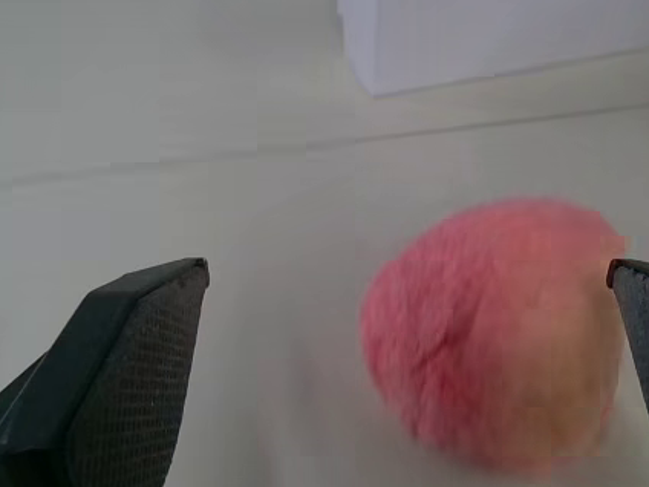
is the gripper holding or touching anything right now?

Not clearly gripping; right finger is at the pink object's edge

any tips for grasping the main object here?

Close gently around its sides, don't squash it

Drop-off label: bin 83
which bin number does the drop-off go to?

Bin 83

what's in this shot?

A fuzzy, rounded pink and peach-coloured object sits on a pale surface between two dark gripper fingers, with the corner of a white box-like thing at the top.

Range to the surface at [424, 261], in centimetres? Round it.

14

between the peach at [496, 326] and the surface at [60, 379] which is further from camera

peach at [496, 326]

